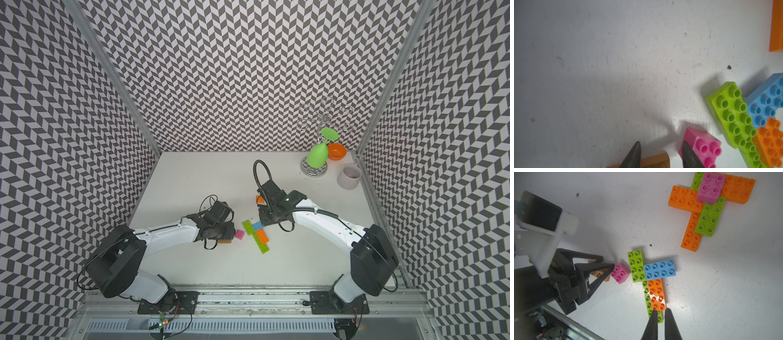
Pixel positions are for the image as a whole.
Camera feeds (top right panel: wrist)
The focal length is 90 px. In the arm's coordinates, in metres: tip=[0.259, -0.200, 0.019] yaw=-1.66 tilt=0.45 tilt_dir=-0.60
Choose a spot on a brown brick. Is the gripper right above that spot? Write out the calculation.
Brown brick: pixel (654, 161)
Spot straight below the gripper: (654, 140)
Offset right in the image ≈ -0.002 m
Offset up in the image ≈ -0.016 m
Image right, in the arm's axes = (cos(yaw), sin(yaw)) = (cos(-1.66), sin(-1.66)) = (-0.089, -0.996)
Image up, in the arm's axes = (-sin(yaw), cos(yaw)) = (0.996, -0.089)
Move = offset right × image right + offset up × image up = -0.002 × (-0.089, -0.996) + (-0.016) × (0.996, -0.089) = (-0.016, 0.003) m
New position = tip + move = (0.259, -0.200) + (-0.016, 0.003) = (0.243, -0.197) m
Distance to move = √((-0.016)² + 0.003²) = 0.016 m
Lined up (within 0.02 m)? 0.016 < 0.02, so yes
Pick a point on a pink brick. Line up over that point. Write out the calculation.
Pink brick: pixel (703, 146)
Spot straight below the gripper: (654, 140)
Offset right in the image ≈ 0.045 m
Offset up in the image ≈ -0.003 m
Image right, in the arm's axes = (cos(yaw), sin(yaw)) = (cos(-1.66), sin(-1.66)) = (-0.089, -0.996)
Image up, in the arm's axes = (-sin(yaw), cos(yaw)) = (0.996, -0.089)
Move = offset right × image right + offset up × image up = 0.045 × (-0.089, -0.996) + (-0.003) × (0.996, -0.089) = (-0.007, -0.045) m
New position = tip + move = (0.259, -0.200) + (-0.007, -0.045) = (0.252, -0.245) m
Distance to move = √((-0.007)² + (-0.045)²) = 0.046 m
Lined up before the move (within 0.02 m)? 0.046 ≥ 0.02, so no
